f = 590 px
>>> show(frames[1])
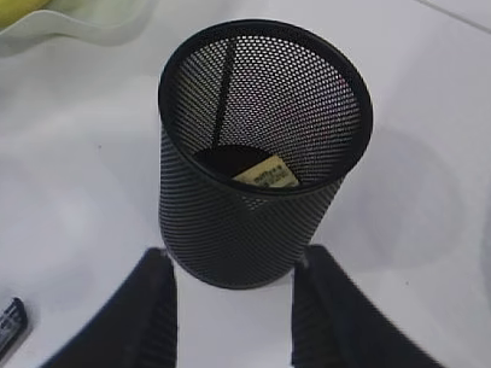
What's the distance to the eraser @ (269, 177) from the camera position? 30.7 cm.
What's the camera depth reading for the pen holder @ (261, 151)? 32.2 cm.
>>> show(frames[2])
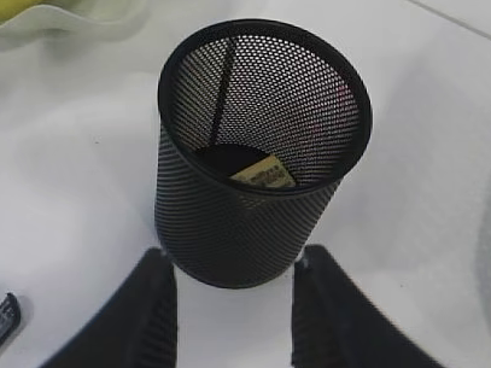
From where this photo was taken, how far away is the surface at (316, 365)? 9.8 cm.
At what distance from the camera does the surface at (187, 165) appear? 20.9 cm.
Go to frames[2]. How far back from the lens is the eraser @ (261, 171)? 30.8 cm.
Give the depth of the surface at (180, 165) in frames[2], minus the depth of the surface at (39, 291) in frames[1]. -6.5 cm.
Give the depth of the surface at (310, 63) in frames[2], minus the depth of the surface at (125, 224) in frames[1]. -4.9 cm.
